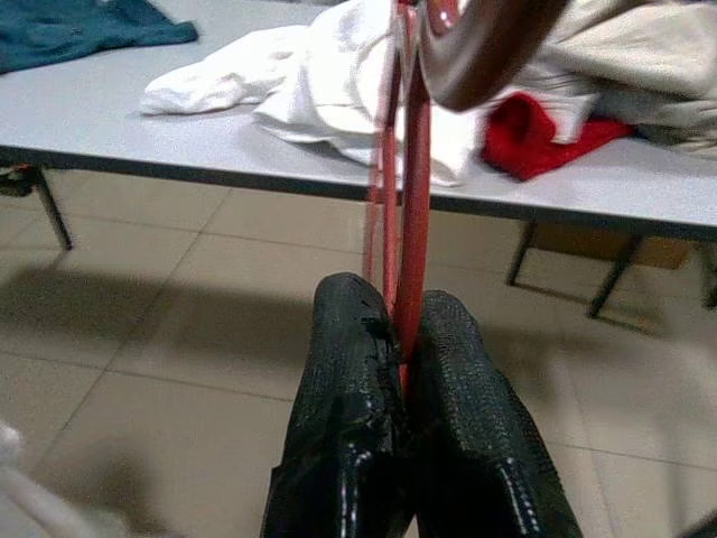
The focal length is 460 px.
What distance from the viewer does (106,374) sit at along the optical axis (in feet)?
3.325

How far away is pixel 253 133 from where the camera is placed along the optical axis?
0.420 metres

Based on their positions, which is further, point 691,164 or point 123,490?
point 123,490

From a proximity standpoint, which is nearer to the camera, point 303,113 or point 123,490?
point 303,113

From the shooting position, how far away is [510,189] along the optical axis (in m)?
0.370

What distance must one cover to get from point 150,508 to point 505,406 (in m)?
0.954

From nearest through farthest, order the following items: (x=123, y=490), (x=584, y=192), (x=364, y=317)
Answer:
(x=364, y=317) < (x=584, y=192) < (x=123, y=490)

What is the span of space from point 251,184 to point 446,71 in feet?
1.136

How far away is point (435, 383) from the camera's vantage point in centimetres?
6.4

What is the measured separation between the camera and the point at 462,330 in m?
0.074

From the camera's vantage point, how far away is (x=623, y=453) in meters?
0.954

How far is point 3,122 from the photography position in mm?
409

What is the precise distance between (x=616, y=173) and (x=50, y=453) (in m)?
1.054

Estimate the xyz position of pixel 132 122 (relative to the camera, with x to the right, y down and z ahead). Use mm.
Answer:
(-213, -135, 425)

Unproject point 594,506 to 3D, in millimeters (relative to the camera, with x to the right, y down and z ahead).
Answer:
(455, 462, 873)

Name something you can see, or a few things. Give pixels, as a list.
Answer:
- hanger [401,168]

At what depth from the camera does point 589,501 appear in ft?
2.887

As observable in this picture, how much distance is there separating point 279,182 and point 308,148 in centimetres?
4.2
